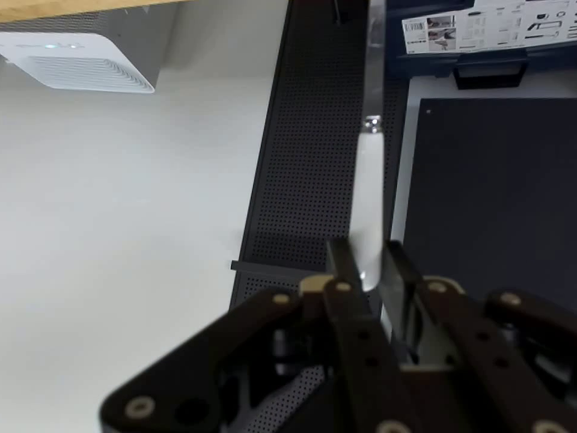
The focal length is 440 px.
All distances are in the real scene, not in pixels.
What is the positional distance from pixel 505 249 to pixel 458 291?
72.4cm

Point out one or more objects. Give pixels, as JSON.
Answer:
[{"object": "spoon", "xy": [370, 147]}]

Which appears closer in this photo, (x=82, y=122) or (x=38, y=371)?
(x=38, y=371)

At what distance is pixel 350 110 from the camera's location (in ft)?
3.180

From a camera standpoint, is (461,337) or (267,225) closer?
(461,337)

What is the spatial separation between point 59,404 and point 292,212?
2.562ft

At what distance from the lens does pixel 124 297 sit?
1.120 metres

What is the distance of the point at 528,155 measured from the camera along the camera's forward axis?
79.4cm

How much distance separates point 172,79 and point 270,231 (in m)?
0.538

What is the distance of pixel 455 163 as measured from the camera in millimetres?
836

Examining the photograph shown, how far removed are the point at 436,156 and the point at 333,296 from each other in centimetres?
78.9

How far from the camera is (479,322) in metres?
0.103

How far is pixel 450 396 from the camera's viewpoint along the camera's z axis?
0.290ft

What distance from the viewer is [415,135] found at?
2.946 ft

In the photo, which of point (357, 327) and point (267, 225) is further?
point (267, 225)

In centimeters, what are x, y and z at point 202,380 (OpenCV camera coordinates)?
(-1.8, 3.4, 9.0)

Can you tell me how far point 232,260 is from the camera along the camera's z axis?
3.397ft

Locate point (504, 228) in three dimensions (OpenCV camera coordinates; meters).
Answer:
(0.381, 0.022, 0.779)
